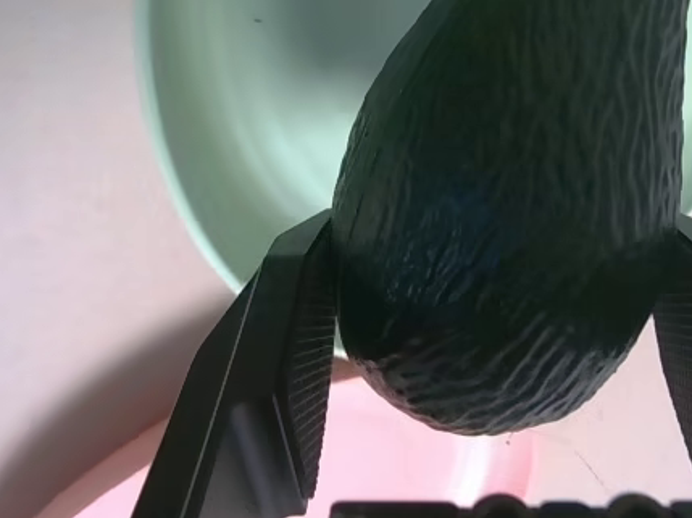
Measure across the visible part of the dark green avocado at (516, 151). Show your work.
True size ≈ 5.2 cm
Edge pixels: (347, 144), (680, 158)
Apparent size = √((680 - 347)² + (158 - 144)²) = 333 px
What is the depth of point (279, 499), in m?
0.08
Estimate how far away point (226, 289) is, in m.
0.16
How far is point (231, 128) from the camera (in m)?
0.14
